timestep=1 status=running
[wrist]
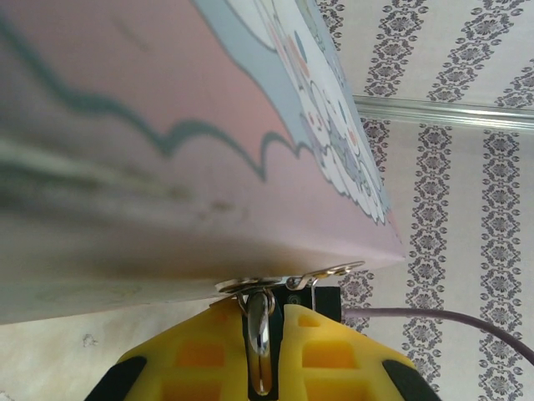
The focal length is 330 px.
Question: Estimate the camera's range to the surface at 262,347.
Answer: 6.9 cm

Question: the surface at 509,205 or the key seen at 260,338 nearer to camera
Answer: the key seen at 260,338

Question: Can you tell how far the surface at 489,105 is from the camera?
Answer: 70.2 cm

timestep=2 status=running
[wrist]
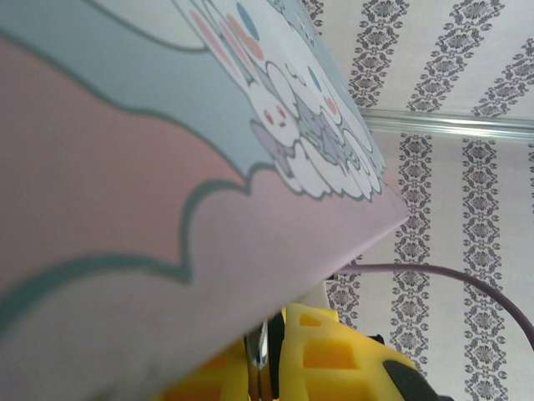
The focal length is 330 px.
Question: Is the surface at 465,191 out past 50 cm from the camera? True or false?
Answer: true

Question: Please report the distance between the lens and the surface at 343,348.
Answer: 7.0 cm

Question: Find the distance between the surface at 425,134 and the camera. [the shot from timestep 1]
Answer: 74.3 cm

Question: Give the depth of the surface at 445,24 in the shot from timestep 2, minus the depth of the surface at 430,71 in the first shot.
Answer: -12.2 cm

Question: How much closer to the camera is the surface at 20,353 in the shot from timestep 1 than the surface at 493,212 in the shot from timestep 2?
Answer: 53.7 cm

